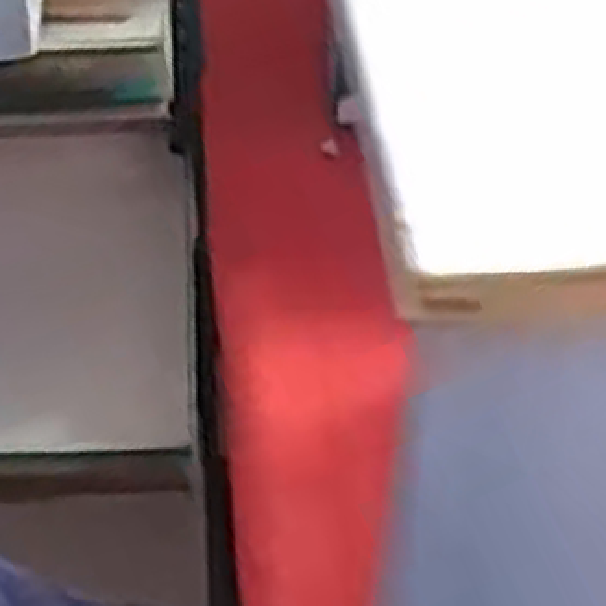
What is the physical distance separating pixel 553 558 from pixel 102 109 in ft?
1.54

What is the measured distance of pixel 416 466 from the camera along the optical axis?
0.40m

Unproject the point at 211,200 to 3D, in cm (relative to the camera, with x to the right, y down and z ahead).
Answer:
(-6.9, -7.8, 107.7)

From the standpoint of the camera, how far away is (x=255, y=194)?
1.07 meters

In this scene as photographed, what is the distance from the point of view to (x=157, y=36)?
2.617ft

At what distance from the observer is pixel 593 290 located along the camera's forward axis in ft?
0.94

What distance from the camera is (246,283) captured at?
1031mm

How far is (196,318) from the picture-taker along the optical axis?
110.2 cm

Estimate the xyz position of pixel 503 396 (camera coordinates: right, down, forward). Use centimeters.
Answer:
(5.2, 2.5, 38.6)

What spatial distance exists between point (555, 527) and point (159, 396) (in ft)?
4.06

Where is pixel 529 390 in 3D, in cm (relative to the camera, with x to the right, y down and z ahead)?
(5.9, 2.3, 38.5)

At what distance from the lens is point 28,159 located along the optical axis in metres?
1.40

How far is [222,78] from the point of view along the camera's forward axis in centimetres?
115.2

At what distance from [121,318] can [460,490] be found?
1.19 m

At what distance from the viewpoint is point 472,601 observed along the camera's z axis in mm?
449
